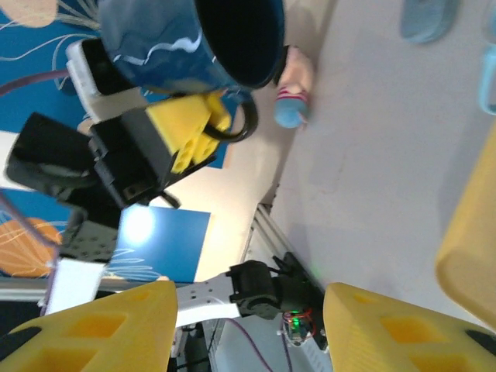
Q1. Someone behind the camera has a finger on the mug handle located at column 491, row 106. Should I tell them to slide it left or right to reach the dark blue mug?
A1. left

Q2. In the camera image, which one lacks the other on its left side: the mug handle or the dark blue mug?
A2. the dark blue mug

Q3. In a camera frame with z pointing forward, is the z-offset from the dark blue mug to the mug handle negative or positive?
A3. positive

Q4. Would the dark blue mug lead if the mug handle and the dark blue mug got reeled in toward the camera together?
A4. yes

